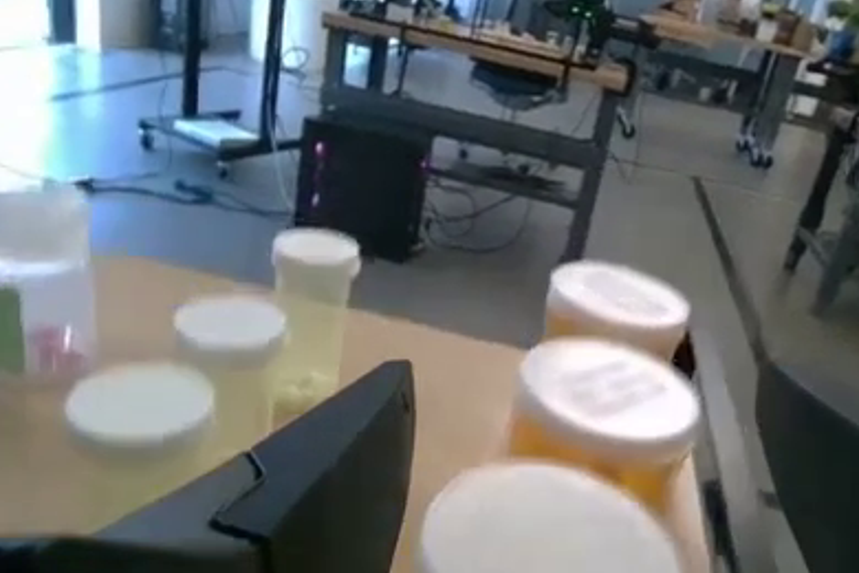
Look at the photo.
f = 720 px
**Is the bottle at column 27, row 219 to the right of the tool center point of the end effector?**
no

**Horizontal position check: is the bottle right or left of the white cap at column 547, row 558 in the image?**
left

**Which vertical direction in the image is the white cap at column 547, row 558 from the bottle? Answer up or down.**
down

